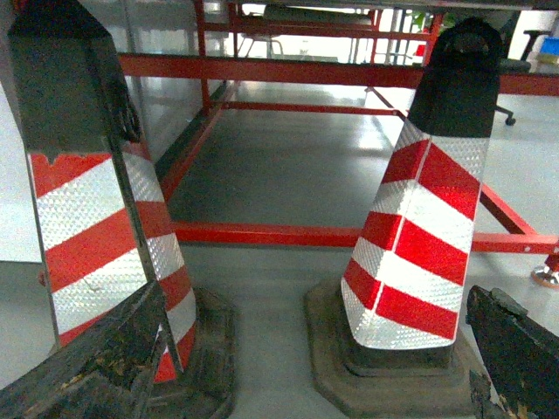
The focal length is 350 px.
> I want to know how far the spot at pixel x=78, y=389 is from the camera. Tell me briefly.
The distance from the camera to the spot at pixel x=78, y=389 is 0.063m.
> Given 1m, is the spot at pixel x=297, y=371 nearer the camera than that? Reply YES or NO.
YES.
